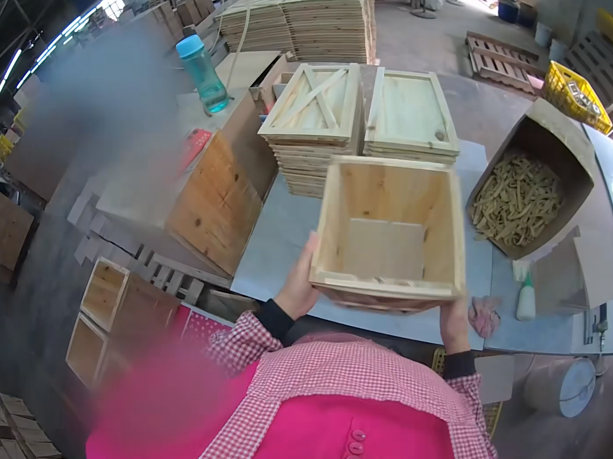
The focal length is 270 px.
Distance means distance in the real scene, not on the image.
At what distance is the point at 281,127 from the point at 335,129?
0.145 metres

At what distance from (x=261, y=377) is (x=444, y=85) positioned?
1481mm

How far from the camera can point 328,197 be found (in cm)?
45.4

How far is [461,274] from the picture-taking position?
1.171 ft

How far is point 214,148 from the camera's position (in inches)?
25.09

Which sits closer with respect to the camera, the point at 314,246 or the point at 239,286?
the point at 314,246

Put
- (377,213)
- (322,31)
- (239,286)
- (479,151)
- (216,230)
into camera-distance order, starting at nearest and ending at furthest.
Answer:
1. (377,213)
2. (216,230)
3. (239,286)
4. (479,151)
5. (322,31)

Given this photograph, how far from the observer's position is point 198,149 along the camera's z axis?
60.6 cm

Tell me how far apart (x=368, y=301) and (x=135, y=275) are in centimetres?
81.9

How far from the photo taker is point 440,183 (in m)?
0.481

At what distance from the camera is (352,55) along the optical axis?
142.6 cm

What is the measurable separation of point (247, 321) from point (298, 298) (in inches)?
3.49

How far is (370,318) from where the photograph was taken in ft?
2.320

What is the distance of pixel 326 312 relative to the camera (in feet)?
2.309

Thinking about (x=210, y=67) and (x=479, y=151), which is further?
(x=479, y=151)

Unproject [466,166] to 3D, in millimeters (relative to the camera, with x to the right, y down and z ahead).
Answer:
(626, -248, 905)

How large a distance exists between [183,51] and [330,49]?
1.239 m

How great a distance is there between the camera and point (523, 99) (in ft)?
3.461

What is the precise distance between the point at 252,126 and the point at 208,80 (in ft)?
0.699

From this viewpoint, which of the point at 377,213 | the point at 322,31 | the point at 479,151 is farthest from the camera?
the point at 322,31

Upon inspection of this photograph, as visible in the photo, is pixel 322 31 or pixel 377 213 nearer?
pixel 377 213

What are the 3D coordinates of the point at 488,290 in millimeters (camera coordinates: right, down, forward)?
(555, 184, 672)

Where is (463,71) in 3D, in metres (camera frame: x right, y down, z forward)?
(1.656, -1.645, 2.115)
